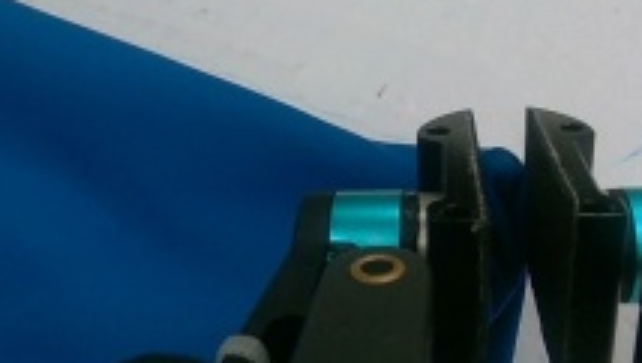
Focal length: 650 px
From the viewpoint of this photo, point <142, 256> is 17 centimeters away.
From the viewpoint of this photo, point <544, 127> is 10 centimeters away.
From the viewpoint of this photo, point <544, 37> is 18 centimeters away.
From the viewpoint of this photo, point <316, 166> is 16 centimeters away.
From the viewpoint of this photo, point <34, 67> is 19 centimeters away.
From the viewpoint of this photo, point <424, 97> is 18 centimeters away.
